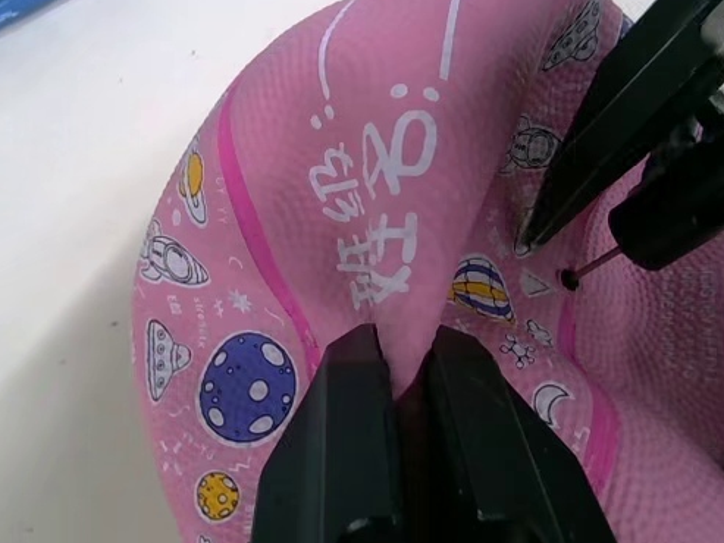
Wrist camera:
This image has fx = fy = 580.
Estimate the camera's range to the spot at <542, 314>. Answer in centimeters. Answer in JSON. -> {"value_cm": 13.5}
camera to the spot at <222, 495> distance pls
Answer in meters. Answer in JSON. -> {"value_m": 0.115}
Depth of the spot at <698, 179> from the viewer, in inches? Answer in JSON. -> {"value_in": 4.6}
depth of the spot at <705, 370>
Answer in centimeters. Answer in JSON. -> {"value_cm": 13.7}
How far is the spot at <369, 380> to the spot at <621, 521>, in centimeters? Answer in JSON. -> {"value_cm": 5.7}
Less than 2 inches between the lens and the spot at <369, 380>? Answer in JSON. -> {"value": false}
